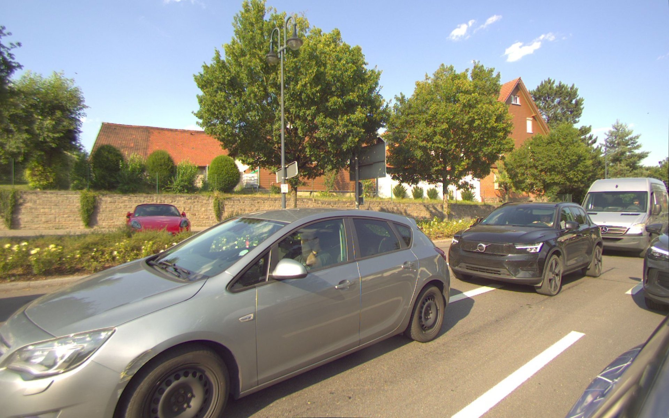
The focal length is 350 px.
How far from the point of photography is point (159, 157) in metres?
21.2

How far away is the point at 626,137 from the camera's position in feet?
137

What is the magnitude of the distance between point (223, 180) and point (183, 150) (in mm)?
19514

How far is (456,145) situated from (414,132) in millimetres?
3449

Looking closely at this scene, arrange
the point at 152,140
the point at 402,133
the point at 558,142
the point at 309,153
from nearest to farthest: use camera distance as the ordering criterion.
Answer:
the point at 309,153
the point at 402,133
the point at 558,142
the point at 152,140

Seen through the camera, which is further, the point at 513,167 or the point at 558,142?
the point at 513,167

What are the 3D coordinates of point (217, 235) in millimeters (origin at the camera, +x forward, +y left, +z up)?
(3680, 1201, -313)

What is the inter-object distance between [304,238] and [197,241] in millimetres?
1160

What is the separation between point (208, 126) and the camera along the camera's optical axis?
1268 centimetres

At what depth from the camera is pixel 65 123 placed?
18.3m

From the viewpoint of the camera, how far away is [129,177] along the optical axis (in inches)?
803

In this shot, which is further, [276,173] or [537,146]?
[537,146]

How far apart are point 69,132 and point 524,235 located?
2356cm

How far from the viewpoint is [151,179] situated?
69.4ft

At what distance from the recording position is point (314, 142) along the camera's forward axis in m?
14.1

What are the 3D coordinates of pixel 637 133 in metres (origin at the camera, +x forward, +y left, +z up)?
(40.88, -36.38, 8.16)

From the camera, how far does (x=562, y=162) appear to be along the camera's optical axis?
74.7 ft

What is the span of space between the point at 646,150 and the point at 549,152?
27897 mm

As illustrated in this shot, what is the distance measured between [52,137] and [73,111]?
503 cm

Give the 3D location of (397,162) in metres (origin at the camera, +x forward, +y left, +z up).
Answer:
(19.50, -3.78, 2.29)

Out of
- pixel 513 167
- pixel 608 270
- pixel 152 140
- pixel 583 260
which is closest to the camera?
pixel 583 260

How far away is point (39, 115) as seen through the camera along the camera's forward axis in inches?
752

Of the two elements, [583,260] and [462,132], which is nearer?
[583,260]
